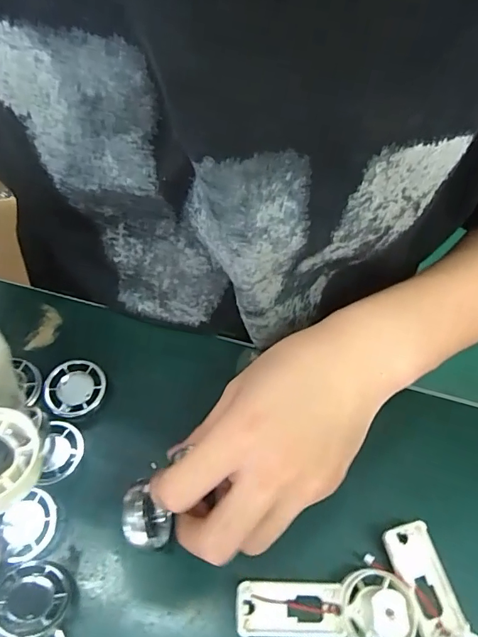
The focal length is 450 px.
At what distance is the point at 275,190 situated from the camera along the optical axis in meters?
0.20

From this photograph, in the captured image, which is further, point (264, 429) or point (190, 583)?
point (190, 583)

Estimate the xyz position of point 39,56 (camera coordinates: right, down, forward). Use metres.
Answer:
(-0.081, -0.106, 0.179)

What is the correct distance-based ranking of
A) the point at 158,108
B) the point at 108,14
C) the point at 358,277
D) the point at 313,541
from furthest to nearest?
the point at 358,277, the point at 313,541, the point at 158,108, the point at 108,14

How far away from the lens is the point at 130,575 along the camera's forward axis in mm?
245

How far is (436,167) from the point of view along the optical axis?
8.69 inches

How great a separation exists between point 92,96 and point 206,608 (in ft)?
0.87

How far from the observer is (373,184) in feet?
0.70

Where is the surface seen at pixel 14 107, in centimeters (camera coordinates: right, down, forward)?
(-10.0, -9.4, 19.6)

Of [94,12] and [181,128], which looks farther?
[181,128]

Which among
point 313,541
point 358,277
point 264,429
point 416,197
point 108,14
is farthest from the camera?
point 358,277

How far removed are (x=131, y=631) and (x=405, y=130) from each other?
28.2 cm

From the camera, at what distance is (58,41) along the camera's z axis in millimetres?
170

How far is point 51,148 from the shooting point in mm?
210

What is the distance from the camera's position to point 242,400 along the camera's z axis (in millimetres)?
222

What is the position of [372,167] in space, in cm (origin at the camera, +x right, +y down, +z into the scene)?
(6.0, -6.9, 20.6)

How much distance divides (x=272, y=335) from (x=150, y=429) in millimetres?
101

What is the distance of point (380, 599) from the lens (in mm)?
226

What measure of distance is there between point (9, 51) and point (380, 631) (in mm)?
309

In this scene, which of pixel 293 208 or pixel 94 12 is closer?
pixel 94 12

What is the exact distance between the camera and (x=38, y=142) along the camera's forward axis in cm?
20.8

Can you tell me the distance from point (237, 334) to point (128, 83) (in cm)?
17.5

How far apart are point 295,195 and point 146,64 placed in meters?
0.08
